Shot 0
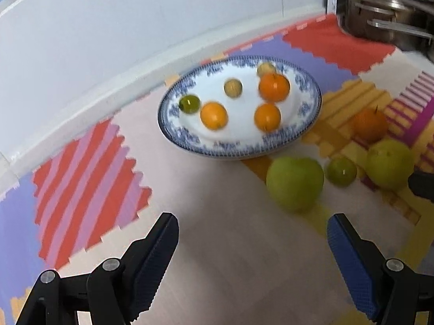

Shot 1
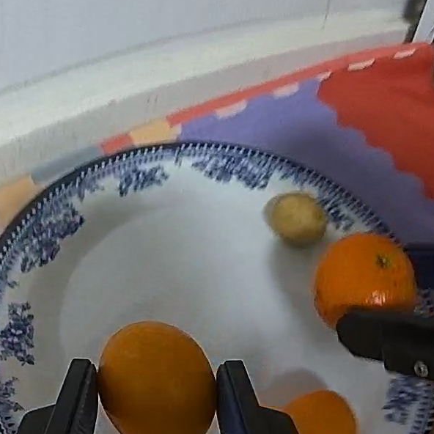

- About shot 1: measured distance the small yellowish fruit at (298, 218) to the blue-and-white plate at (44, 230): 12.6 centimetres.
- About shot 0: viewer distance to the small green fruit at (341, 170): 21.5 centimetres.
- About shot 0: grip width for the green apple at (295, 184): 4.8 centimetres.
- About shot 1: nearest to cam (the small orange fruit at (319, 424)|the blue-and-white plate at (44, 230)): The small orange fruit.
